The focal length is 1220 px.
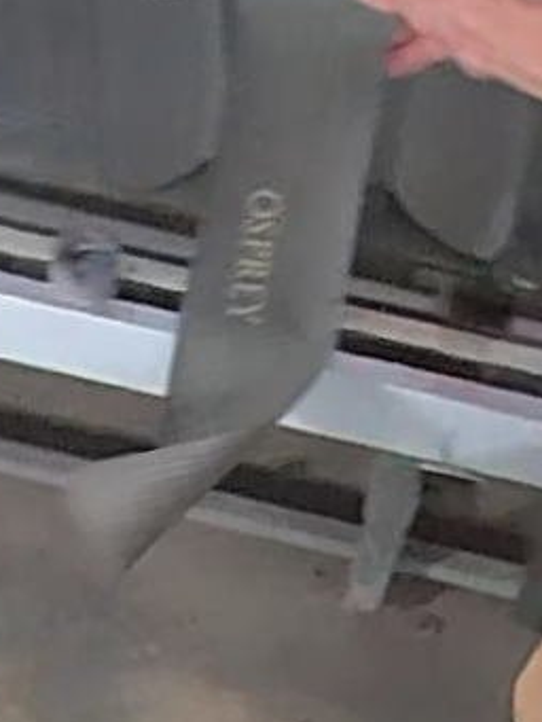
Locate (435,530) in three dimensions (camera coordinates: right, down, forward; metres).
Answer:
(0.163, 0.169, 1.225)

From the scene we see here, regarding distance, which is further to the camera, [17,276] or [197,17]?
[197,17]

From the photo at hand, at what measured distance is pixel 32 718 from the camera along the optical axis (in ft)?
4.13

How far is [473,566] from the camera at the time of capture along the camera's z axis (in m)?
1.27

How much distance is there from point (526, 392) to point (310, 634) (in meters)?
0.74

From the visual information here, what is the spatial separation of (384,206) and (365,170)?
23mm

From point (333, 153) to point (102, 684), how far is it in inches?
29.93

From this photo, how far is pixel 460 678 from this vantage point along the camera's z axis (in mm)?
1329

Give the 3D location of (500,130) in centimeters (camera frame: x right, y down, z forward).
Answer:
(13.2, -13.3, 71.4)

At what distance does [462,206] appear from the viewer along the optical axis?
71.8 cm

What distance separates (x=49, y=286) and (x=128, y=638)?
0.70 m

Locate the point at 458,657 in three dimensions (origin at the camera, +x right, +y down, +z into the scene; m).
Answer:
(0.204, 0.324, 1.341)

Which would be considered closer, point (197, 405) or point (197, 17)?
point (197, 405)

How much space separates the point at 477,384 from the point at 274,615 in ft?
2.39

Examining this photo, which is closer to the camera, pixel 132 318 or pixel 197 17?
pixel 132 318

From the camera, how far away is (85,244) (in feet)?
2.23

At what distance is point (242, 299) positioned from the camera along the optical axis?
0.67m

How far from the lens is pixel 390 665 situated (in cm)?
133.6

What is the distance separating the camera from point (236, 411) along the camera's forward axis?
617 mm

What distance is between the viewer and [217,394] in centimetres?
63.4

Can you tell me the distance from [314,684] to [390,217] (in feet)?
2.46
